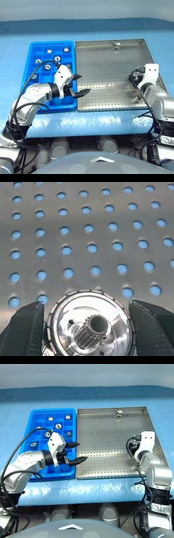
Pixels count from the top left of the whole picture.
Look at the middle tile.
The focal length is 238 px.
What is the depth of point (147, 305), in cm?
9.4
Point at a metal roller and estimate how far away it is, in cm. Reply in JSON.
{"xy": [89, 342], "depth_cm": 9.1}
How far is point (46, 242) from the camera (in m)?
0.17
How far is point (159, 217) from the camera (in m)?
0.17
